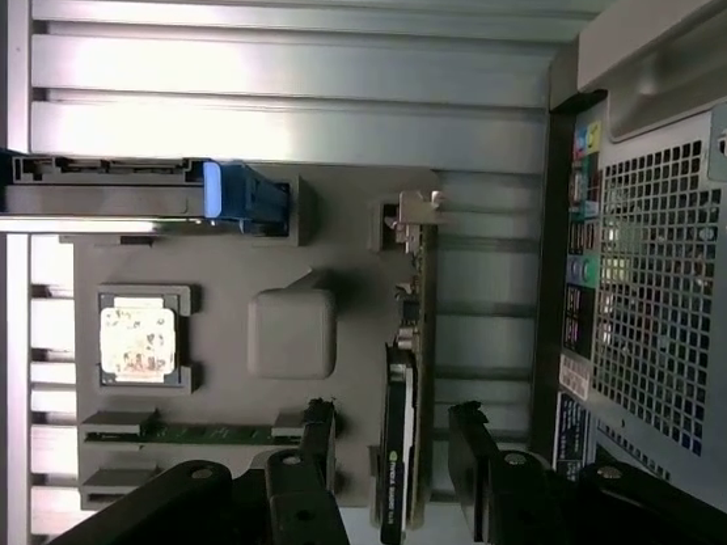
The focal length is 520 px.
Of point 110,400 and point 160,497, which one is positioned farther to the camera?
point 110,400

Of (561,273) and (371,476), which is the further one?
(371,476)

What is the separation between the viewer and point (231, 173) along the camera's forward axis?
153mm

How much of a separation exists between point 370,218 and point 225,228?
0.140m

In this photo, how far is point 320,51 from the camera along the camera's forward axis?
30.5cm

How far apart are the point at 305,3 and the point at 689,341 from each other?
268 mm

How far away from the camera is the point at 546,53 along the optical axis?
0.302 m

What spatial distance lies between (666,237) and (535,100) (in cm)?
13.8

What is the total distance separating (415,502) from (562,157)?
0.202 meters

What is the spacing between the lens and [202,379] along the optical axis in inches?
12.36

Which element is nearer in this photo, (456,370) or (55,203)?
(55,203)

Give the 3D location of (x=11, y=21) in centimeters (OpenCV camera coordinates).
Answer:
(-21.4, -15.3, 30.8)

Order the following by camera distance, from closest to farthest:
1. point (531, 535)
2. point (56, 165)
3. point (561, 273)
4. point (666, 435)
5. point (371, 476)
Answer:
point (531, 535)
point (56, 165)
point (666, 435)
point (561, 273)
point (371, 476)

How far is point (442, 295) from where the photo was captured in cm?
31.6

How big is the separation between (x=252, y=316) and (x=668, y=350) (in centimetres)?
15.7

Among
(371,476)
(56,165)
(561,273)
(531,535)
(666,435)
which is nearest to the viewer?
(531,535)

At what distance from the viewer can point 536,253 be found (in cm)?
31.2

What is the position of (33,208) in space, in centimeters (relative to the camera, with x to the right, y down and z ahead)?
(-10.3, -2.0, 16.0)

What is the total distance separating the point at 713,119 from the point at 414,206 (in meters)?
0.098

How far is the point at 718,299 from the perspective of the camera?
0.555ft

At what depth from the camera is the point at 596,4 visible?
0.300 metres

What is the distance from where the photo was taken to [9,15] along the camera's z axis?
308 mm

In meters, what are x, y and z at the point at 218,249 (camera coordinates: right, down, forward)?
(-0.087, -0.014, 0.309)
